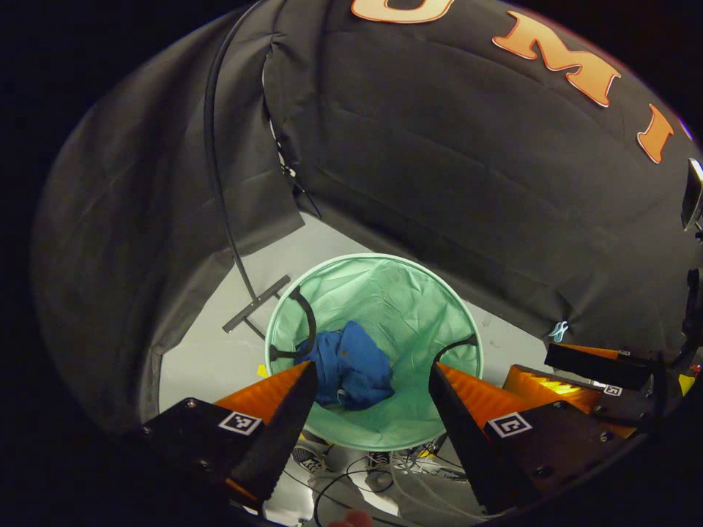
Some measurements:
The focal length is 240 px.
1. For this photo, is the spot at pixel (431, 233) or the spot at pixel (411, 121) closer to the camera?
the spot at pixel (411, 121)
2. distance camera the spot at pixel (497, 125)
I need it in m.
roughly 0.406 m
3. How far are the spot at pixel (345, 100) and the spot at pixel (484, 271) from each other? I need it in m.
roughly 0.814 m
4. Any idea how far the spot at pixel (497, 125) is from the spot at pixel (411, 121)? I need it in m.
roughly 0.236 m
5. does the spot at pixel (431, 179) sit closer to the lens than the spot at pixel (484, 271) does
yep
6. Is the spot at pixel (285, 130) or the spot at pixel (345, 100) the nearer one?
the spot at pixel (345, 100)
